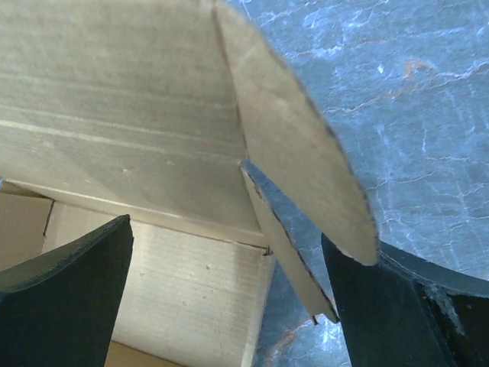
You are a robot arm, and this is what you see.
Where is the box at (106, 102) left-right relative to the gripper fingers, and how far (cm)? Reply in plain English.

The TCP must translate sideways to align with the box at (106, 102), by 3.0 centimetres to the left.

